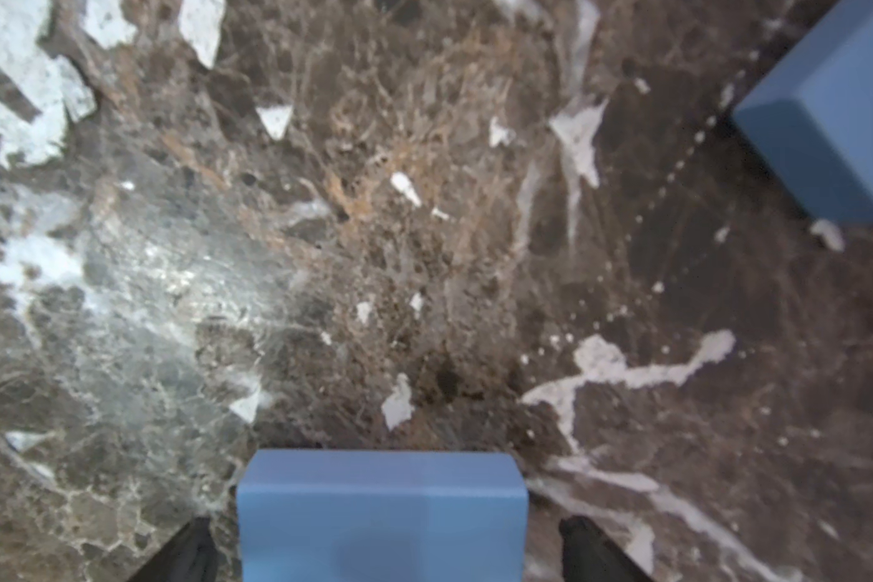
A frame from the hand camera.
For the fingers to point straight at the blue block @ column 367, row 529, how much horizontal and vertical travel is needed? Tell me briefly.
Adjust 0.2 in to the left and 0.4 in up.
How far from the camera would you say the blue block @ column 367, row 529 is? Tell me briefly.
The camera is 3.4 in from the blue block @ column 367, row 529.
